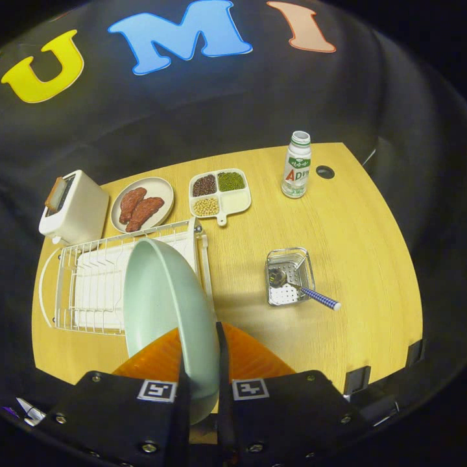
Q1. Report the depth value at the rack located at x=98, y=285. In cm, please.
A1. 49.7

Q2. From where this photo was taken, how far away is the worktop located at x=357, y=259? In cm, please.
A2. 38.6

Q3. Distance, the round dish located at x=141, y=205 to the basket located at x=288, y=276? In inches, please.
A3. 17.3

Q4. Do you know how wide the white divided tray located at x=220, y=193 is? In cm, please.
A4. 15.9

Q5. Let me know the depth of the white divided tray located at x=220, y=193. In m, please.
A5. 0.531

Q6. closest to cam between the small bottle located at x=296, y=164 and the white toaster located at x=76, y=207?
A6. small bottle

